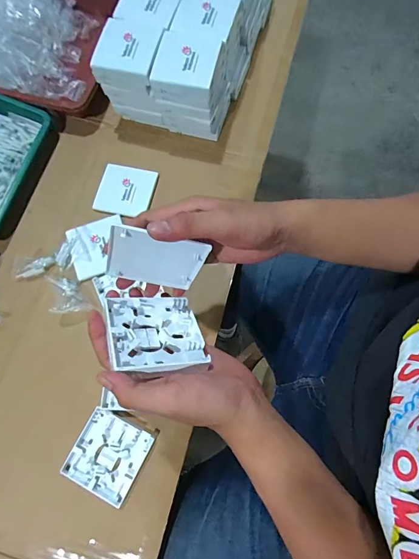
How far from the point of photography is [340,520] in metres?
0.280

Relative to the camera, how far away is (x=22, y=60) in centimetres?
57.7

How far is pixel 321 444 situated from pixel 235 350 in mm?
227

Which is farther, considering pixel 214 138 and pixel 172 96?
pixel 214 138

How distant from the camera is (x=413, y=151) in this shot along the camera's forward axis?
4.679 ft

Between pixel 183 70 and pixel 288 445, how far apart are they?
0.470 meters

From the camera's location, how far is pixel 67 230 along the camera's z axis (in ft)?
1.749

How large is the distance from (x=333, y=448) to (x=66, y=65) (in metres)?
0.713

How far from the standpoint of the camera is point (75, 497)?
0.448 metres

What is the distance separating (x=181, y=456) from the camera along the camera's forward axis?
449 mm

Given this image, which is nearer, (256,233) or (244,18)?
(256,233)

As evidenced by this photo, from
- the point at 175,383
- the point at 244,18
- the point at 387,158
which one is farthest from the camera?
the point at 387,158

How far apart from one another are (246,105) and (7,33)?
401 mm

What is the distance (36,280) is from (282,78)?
0.539 metres

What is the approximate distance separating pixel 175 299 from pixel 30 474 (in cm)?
32.3

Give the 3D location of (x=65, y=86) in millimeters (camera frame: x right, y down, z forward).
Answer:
(-251, -336, 606)

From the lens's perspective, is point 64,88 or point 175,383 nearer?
point 175,383

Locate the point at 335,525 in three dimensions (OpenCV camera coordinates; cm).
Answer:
(10.0, 19.5, 27.5)

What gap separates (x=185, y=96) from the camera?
0.490 m

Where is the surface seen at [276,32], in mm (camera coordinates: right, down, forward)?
(119, -437, 614)

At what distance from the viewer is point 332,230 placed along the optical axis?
343mm

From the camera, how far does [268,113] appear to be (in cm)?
60.2

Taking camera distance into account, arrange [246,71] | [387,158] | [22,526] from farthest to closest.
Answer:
[387,158], [246,71], [22,526]
